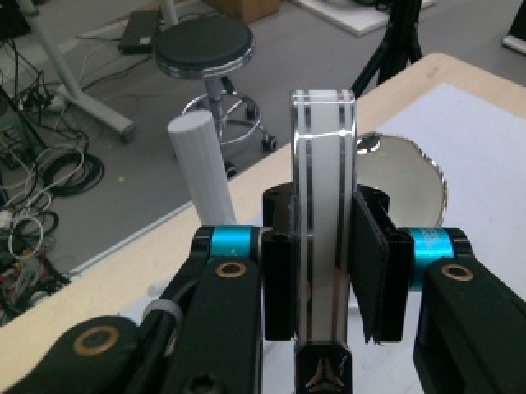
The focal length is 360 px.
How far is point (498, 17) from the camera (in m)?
2.120
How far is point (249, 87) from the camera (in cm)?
171.4
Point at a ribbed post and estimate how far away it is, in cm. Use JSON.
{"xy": [204, 171], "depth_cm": 15.9}
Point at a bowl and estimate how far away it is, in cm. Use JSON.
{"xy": [410, 179], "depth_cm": 38.9}
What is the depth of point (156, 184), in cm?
134.1
